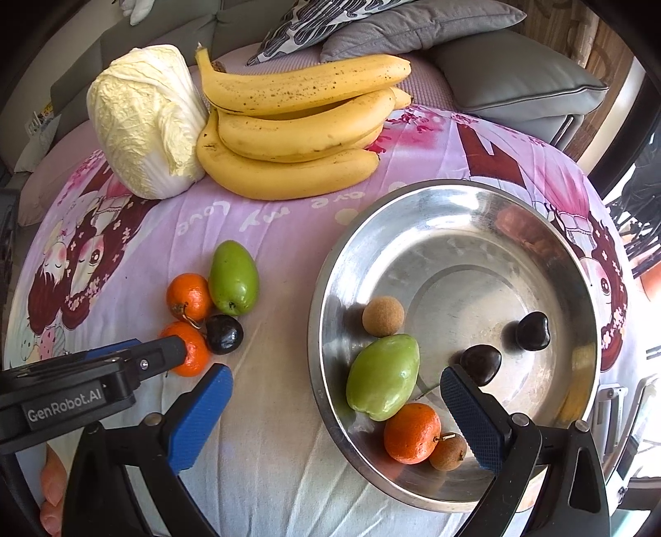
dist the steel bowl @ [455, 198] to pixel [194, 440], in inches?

8.7 inches

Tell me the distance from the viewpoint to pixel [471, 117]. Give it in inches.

10.8 inches

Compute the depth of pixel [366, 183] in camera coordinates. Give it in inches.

8.6 inches

